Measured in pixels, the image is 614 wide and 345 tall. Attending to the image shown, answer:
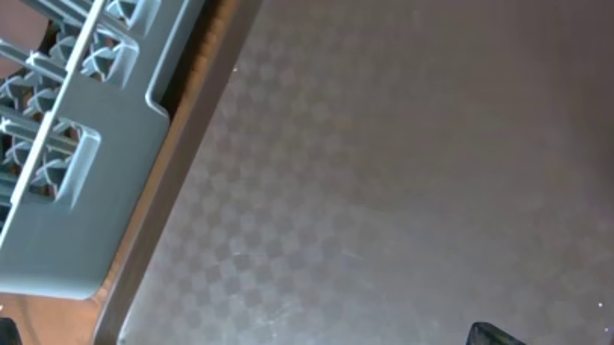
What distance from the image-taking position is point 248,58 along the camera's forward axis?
0.367 m

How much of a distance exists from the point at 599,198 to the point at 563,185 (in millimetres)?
17

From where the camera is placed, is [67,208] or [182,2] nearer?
[67,208]

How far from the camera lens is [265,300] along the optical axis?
319 mm

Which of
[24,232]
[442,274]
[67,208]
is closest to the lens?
[442,274]

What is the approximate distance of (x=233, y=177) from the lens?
0.349 m

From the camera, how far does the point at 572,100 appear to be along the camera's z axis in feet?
0.921

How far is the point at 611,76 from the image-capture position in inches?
10.89

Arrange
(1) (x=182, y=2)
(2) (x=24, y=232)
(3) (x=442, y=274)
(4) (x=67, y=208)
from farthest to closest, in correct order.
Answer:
(1) (x=182, y=2)
(4) (x=67, y=208)
(2) (x=24, y=232)
(3) (x=442, y=274)

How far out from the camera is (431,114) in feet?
1.008

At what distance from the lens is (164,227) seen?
363 millimetres

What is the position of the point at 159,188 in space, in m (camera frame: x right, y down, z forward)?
(-0.113, 0.012, 0.365)

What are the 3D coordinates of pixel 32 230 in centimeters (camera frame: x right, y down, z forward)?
(-18.6, 3.9, 31.0)

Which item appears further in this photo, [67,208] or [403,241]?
[67,208]

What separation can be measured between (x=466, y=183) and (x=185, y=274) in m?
0.197

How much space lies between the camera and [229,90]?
1.205 ft

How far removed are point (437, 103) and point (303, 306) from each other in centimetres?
14.8

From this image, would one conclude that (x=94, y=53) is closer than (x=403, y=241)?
No

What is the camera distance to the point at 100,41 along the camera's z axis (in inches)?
12.52

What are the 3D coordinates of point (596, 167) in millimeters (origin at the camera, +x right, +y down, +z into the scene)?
(144, -2, 269)

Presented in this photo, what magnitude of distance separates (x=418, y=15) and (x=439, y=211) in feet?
0.411

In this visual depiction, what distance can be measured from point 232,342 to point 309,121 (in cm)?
15.7

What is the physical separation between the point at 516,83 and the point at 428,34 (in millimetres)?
61
